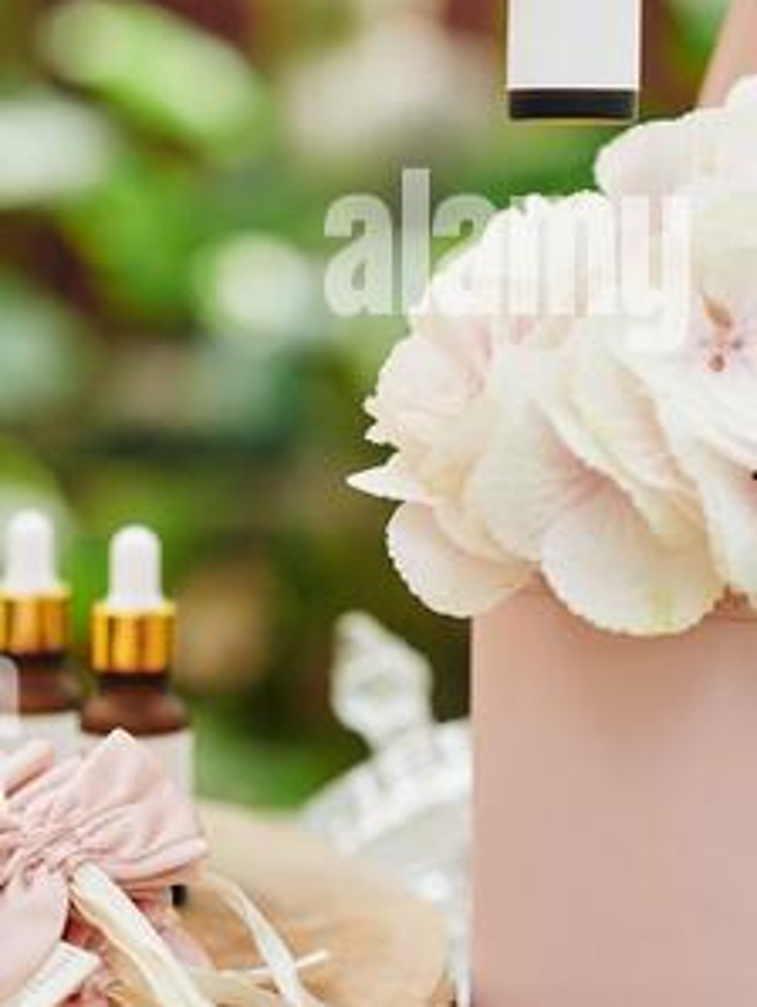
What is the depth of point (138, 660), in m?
1.007
